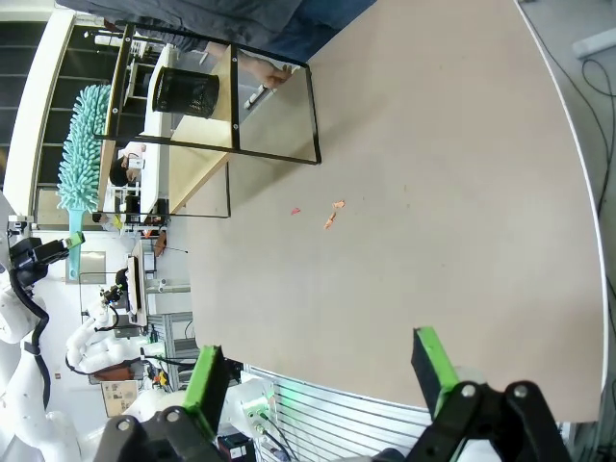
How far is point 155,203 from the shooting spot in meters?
1.901

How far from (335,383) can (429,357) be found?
472 millimetres

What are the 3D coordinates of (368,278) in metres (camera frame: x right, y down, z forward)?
(0.084, 0.058, 0.483)

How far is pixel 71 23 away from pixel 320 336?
643.1cm

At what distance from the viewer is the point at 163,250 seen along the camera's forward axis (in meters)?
5.244

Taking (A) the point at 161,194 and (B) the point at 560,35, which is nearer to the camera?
(B) the point at 560,35

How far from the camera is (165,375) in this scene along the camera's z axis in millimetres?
2164

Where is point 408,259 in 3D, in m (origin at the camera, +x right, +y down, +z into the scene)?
(0.126, 0.028, 0.424)

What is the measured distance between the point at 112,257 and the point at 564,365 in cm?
619.6

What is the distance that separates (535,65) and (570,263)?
201 mm

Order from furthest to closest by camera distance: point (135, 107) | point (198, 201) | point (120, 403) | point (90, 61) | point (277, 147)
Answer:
point (135, 107) > point (90, 61) > point (120, 403) > point (198, 201) > point (277, 147)

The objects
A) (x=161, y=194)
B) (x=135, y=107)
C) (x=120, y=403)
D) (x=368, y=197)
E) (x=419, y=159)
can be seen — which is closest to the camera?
(x=419, y=159)

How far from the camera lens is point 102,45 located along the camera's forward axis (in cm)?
441.2

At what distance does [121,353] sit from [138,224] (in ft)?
10.377

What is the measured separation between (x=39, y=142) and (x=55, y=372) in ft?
12.441

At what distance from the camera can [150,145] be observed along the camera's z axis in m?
2.039

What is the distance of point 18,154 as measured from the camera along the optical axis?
12.578 ft

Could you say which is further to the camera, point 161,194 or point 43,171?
point 43,171

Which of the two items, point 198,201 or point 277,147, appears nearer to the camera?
point 277,147

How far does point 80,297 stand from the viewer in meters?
4.921

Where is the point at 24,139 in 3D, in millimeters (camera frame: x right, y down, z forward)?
(-4341, -1500, 3851)

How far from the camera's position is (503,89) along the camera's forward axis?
306 mm

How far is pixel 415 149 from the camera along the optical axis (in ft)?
1.352
